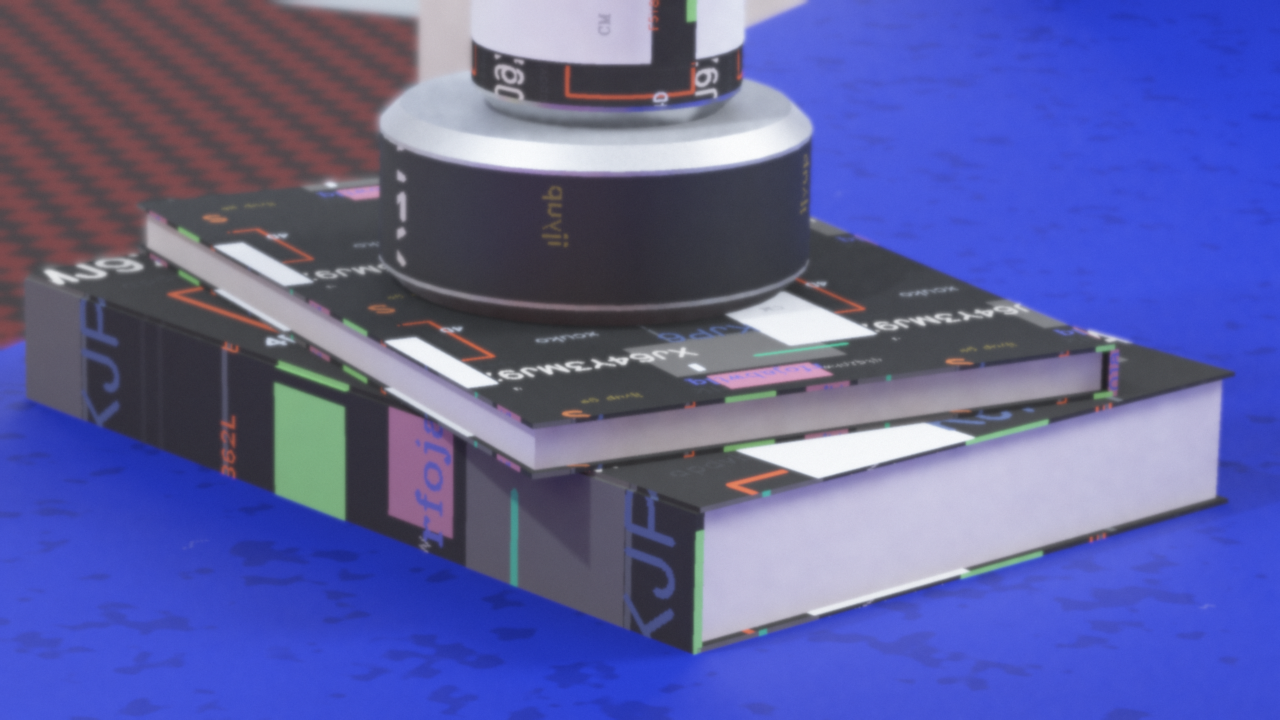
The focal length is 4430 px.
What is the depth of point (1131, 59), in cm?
127.4
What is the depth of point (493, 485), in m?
0.805
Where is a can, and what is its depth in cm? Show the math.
Position in the image: (593, 209)
Endpoints: (379, 193), (810, 207)
Apparent size = √((810 − 379)² + (207 − 193)²) = 431 px
Real size ≈ 8.4 cm
Depth = focal length × real size / apparent size = 4430 × 8.4 / 431 = 86.3 cm
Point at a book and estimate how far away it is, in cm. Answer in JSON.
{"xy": [631, 381], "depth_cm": 80.3}
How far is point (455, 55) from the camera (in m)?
2.345
